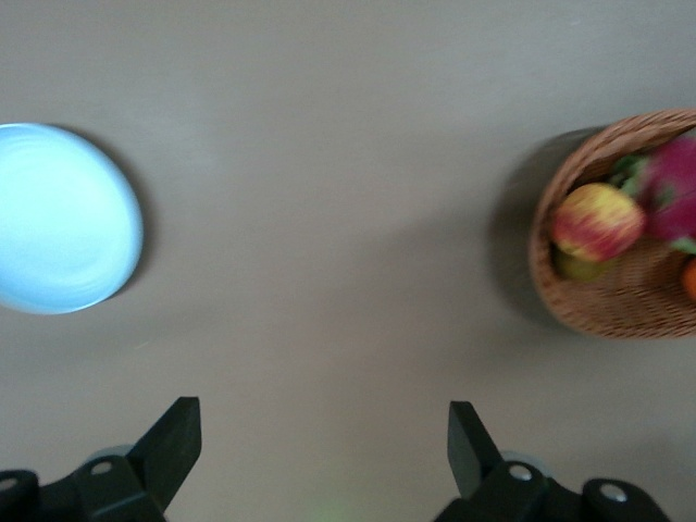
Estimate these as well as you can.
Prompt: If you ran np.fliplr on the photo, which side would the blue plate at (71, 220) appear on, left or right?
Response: right

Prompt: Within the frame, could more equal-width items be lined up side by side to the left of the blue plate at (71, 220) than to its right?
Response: no

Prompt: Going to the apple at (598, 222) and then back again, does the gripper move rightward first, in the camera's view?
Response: yes

